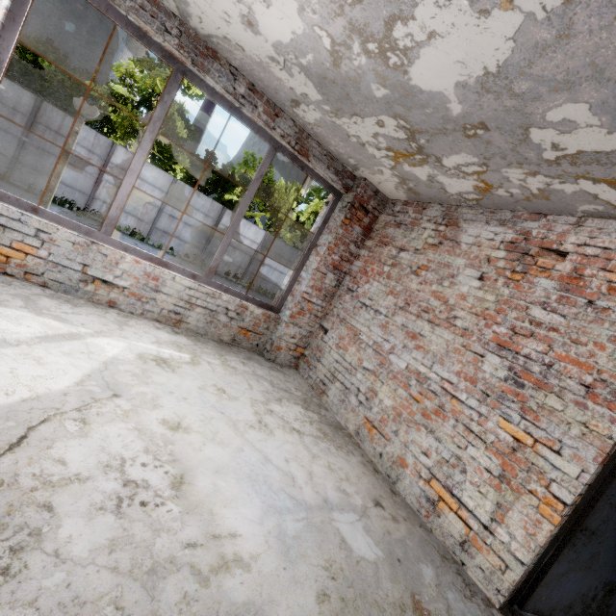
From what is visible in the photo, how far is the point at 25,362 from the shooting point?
7.36ft

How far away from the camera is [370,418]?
3801mm

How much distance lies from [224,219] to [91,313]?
1570 centimetres

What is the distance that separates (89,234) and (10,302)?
3.57 feet

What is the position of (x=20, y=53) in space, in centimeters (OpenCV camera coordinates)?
(-1304, -1155, 1398)

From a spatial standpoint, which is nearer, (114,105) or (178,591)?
(178,591)

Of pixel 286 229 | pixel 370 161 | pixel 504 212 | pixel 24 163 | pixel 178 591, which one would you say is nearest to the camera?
pixel 178 591

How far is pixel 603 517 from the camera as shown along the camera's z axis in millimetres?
2410

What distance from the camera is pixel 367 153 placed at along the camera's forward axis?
3.86 m

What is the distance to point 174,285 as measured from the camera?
13.3 ft

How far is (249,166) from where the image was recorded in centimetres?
2180

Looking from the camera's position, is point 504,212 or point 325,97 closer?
point 325,97

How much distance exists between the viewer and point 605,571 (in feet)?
8.43

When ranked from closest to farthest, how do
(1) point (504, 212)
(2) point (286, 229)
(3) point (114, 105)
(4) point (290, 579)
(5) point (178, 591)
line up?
(5) point (178, 591) < (4) point (290, 579) < (1) point (504, 212) < (3) point (114, 105) < (2) point (286, 229)

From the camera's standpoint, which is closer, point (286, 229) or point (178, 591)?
point (178, 591)

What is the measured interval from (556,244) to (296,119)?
10.8ft

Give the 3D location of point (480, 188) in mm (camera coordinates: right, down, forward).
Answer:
(1829, -1268, 3260)

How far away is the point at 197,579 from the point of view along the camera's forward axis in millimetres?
1494

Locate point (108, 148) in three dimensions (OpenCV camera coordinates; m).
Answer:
(-9.55, -7.62, 14.73)

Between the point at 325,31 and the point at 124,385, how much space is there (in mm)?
3208

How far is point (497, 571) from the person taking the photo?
96.0 inches

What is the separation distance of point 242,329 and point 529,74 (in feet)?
13.5

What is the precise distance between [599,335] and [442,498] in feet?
6.39
